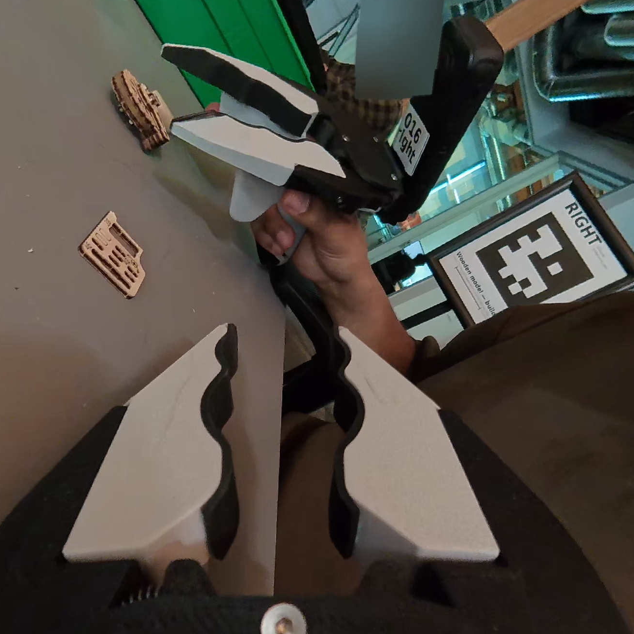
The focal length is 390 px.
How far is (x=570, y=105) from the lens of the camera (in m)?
4.115

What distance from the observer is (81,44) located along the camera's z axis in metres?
0.236

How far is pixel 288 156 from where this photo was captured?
0.747ft

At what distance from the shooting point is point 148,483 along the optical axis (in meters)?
0.069

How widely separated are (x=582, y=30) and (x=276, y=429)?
4296 millimetres

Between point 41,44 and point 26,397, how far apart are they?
0.188 meters

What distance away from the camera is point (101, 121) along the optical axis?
21.7cm

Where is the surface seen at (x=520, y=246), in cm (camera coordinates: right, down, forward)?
(39.5, -13.1, 82.8)

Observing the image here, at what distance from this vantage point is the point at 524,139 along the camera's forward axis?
15.818 ft

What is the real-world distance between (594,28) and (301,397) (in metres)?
4.057

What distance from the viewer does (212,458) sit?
2.95 inches

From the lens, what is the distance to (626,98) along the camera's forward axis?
3.554m

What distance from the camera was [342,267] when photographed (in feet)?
1.074

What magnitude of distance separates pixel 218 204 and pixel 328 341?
6.39 inches

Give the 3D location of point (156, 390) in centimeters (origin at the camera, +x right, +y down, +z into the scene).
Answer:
(-4.1, 1.9, 9.4)

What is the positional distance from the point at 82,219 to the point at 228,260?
0.436ft

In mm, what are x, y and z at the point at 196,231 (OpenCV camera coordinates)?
(-83, -55, 265)
